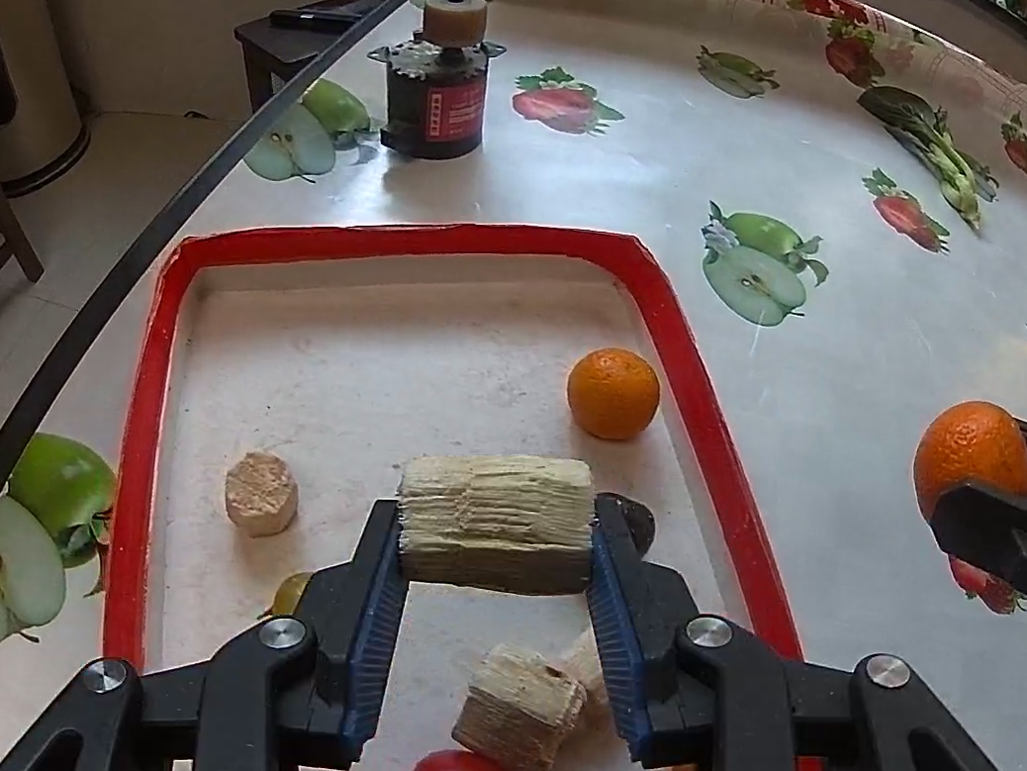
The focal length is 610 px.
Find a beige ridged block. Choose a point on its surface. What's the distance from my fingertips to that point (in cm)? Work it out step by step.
Where the fingertips would meet: at (491, 518), depth ≈ 13.1 cm
Beige ridged block: at (494, 523), depth ≈ 10.9 cm
Forward = object depth − fingertip depth = 10.9 − 13.1 = -2.2 cm
Right of the fingertips ≈ 0.1 cm
Down from the fingertips ≈ -0.5 cm
Total distance = √(forward² + right² + down²) = √((-2.2)² + 0.1² + (-0.5)²) = 2.3 cm
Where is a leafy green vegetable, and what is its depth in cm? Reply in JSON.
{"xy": [934, 156], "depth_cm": 40.7}
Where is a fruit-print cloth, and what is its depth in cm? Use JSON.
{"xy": [821, 343], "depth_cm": 27.9}
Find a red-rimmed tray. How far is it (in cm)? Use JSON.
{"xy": [705, 404], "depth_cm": 22.0}
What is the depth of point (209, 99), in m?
1.589
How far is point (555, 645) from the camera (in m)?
0.181
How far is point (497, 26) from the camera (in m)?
0.464
